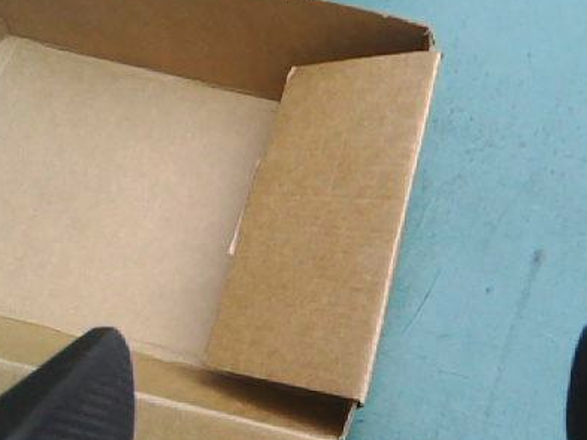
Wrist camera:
> Quick one: depth of the box at (85, 203)?
That's 0.447 m.
> Sideways move to line up with the box at (85, 203), please.
Just about 0.155 m left.
